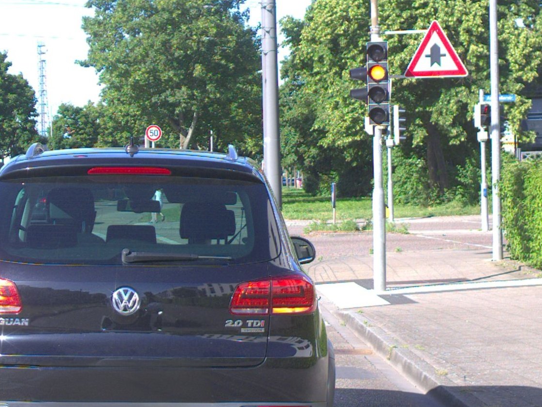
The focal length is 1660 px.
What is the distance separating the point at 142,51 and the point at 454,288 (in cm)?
5108

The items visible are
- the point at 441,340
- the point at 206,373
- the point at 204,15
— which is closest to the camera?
the point at 206,373

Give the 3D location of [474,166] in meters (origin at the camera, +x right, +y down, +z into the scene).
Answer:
(6.44, -1.16, 52.74)

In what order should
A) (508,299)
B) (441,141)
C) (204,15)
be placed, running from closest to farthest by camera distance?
(508,299) → (441,141) → (204,15)

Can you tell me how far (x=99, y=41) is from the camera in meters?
71.8

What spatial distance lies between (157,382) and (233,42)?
2466 inches

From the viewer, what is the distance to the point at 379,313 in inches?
708

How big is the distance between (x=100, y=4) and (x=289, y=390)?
214ft

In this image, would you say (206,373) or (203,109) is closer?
(206,373)

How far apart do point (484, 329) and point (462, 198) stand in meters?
38.9

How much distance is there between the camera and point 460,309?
60.5ft

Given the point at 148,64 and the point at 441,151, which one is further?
the point at 148,64

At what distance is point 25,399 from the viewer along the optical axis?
22.5 feet

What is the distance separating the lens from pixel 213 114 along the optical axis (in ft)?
233

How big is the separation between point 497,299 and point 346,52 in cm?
3430

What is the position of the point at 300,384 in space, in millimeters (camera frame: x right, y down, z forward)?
(121, 745, 6859)

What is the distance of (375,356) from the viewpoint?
15.1 meters

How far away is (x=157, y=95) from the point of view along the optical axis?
231ft

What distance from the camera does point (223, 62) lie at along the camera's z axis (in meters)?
68.9

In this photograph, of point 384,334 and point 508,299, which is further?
point 508,299

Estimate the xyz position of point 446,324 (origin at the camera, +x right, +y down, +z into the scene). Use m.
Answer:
(1.74, 1.19, 16.47)

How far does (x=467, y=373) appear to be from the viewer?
40.7 feet

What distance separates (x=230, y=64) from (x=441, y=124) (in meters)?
19.2
